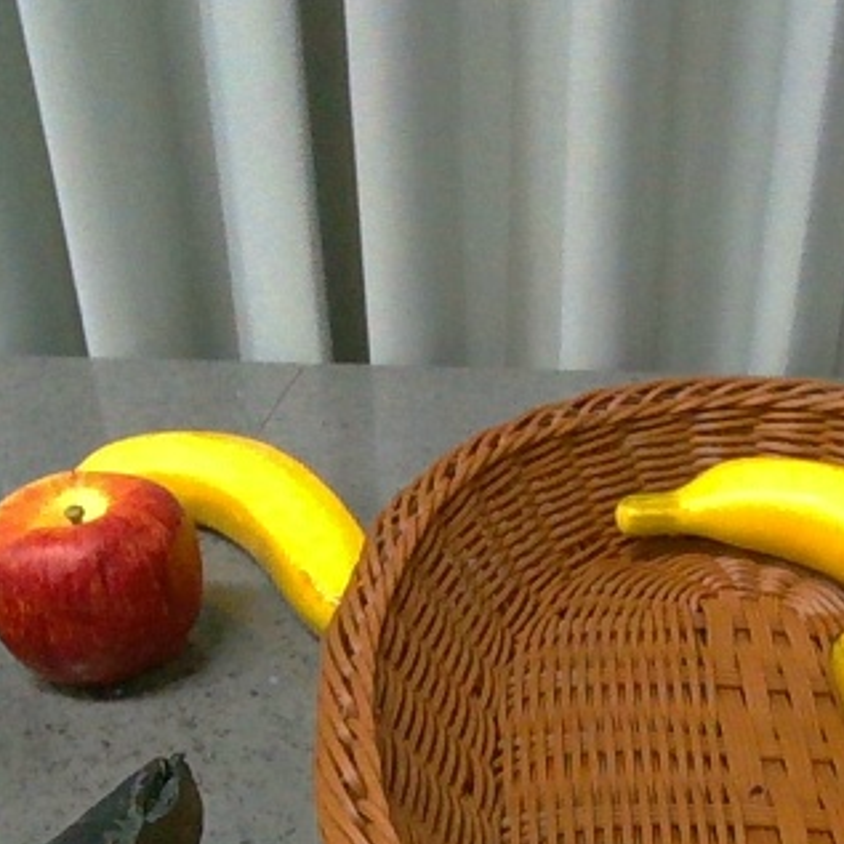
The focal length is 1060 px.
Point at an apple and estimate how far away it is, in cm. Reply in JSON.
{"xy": [86, 552], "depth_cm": 34.4}
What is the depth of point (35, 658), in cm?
35.1
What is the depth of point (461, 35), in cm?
57.7
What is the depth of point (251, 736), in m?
0.346
